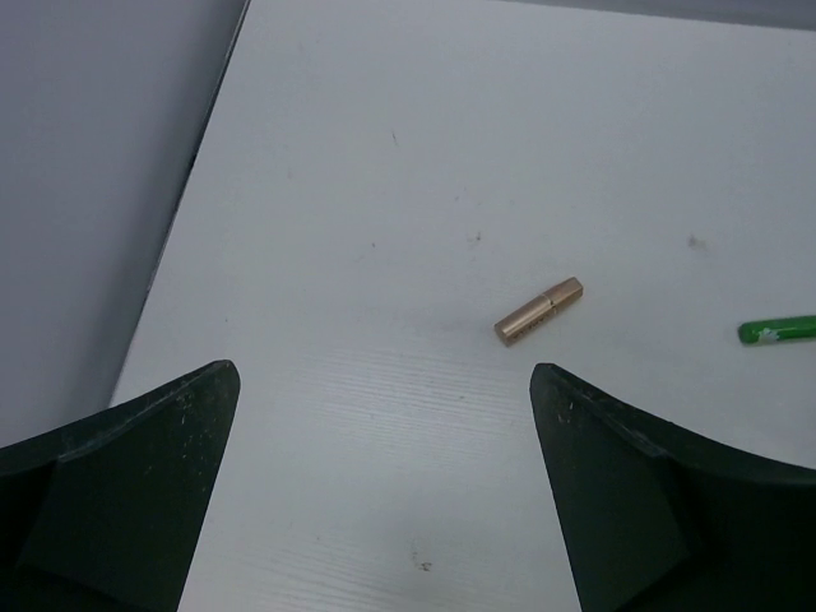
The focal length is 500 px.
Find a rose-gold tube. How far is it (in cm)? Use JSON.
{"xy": [559, 296], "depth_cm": 41.2}
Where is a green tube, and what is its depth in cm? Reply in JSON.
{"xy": [797, 328], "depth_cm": 39.2}
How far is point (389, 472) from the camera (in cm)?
39.6
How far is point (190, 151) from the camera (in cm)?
51.0
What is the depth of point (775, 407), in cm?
39.1
